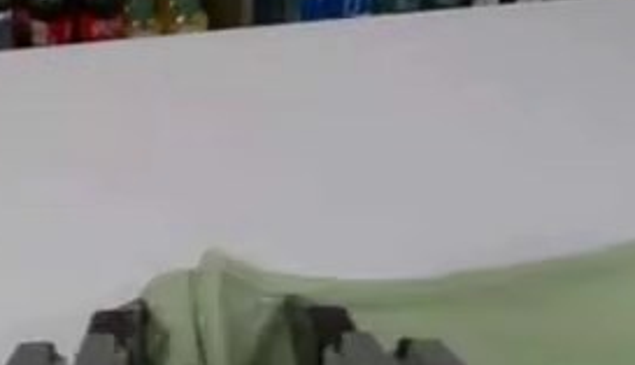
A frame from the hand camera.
farther from camera (the surface at [598, 305] vs the surface at [177, 161]):
The surface at [177, 161].
the surface at [163, 326] camera distance:
253 millimetres.
the surface at [59, 198] depth (from camera):
284 millimetres.
the surface at [482, 131] z-depth:
350 millimetres.
the surface at [77, 198] distance from viewpoint:
285 millimetres.
3D dist the surface at [77, 198] to the surface at [59, 198]:
7 millimetres.
est. distance the surface at [598, 305] to the surface at [163, 326]:
139 millimetres.
